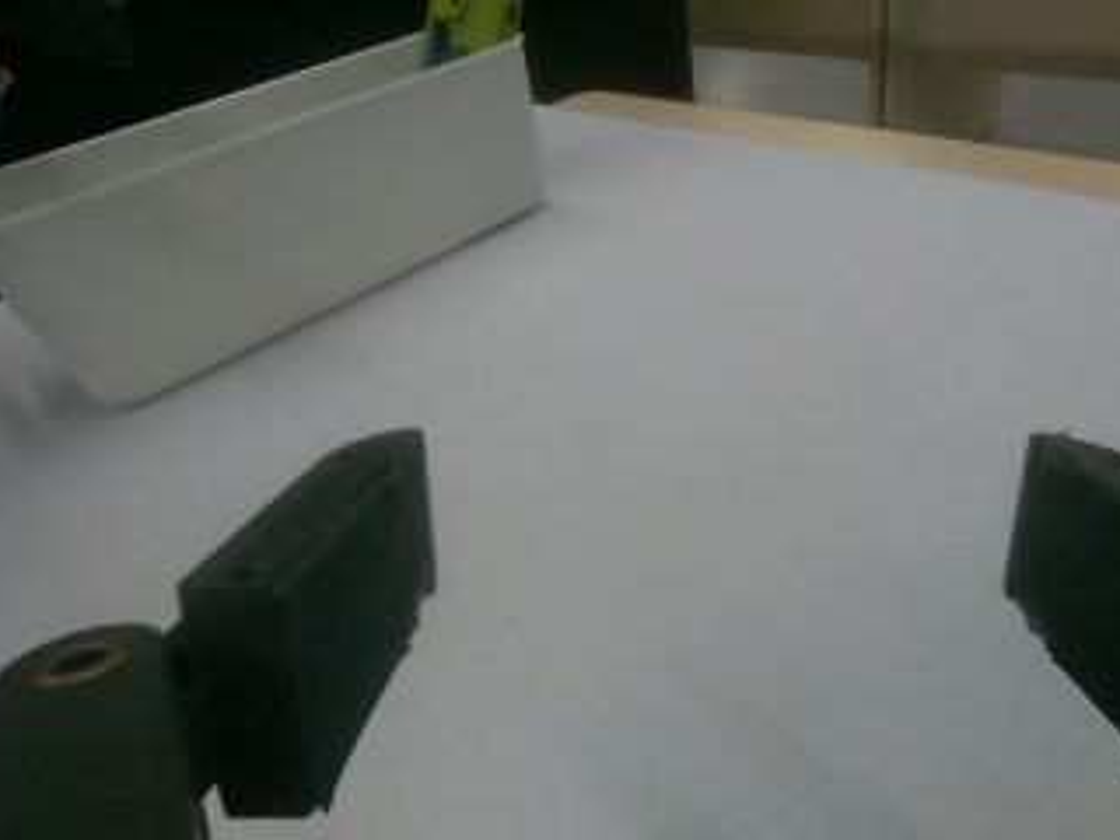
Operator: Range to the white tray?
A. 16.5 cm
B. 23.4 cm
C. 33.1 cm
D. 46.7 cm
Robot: C. 33.1 cm
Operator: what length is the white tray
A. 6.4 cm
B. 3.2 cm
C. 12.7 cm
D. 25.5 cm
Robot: D. 25.5 cm
